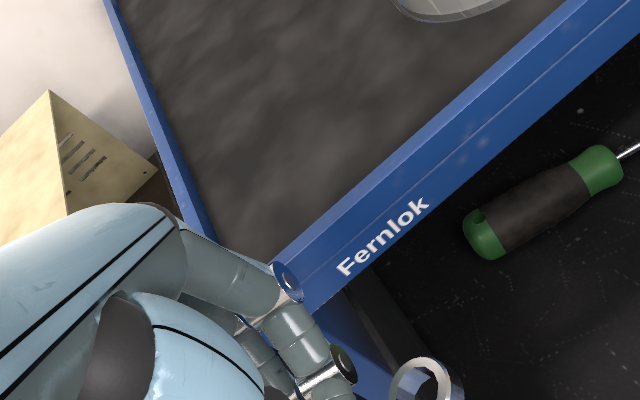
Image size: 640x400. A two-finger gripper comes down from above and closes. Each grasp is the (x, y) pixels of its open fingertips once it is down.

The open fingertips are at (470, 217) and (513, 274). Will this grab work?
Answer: Yes

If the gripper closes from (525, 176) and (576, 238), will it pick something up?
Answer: Yes

